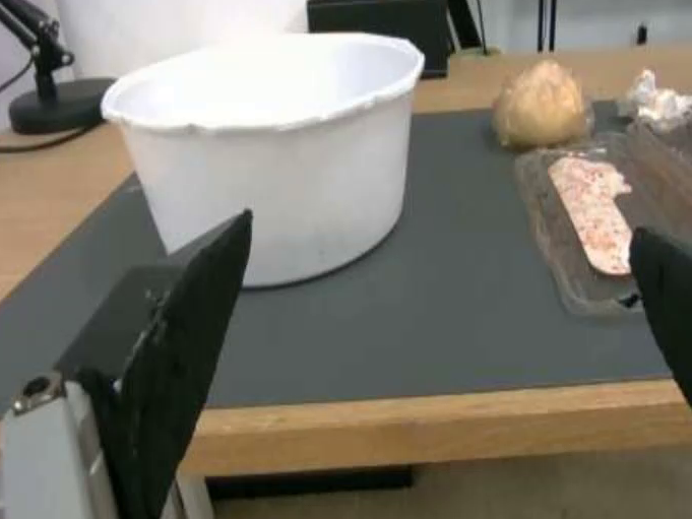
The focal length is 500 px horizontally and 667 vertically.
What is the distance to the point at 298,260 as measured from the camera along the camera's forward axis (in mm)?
316

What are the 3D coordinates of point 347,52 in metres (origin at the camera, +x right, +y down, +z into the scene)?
(0.002, -0.139, 0.440)

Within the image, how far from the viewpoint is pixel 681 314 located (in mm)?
96

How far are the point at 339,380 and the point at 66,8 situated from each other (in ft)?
2.840

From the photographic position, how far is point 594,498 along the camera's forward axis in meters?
1.153

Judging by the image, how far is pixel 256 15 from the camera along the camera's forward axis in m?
0.844

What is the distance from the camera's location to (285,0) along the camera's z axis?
829mm

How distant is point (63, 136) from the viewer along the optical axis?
2.097 feet

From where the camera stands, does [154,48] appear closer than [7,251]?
No

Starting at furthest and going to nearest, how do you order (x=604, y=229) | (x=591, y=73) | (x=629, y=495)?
(x=629, y=495)
(x=591, y=73)
(x=604, y=229)

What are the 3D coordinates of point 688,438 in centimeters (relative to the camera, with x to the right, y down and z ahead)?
(17.0, 6.7, 22.7)

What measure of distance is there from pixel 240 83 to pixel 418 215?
0.620 feet

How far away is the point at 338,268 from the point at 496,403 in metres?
0.138

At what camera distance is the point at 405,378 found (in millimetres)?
256

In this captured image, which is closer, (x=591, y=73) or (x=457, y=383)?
(x=457, y=383)

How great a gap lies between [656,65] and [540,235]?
1.617 ft

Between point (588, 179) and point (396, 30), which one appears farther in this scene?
point (396, 30)

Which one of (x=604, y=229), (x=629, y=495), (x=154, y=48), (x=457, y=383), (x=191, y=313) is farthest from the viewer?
(x=629, y=495)

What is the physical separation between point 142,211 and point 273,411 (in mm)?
248

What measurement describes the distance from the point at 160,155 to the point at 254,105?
173mm

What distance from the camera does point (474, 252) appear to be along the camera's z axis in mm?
337

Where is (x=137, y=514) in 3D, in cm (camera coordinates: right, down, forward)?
(-3.3, 3.1, 8.4)

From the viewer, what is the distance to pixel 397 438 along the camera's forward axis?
0.242 m
